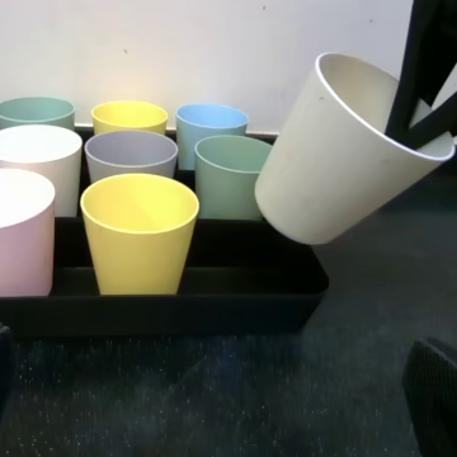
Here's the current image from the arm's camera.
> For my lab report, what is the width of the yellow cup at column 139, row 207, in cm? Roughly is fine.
6 cm
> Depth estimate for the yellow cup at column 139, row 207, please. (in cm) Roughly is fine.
30 cm
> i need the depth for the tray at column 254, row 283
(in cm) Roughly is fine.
34 cm
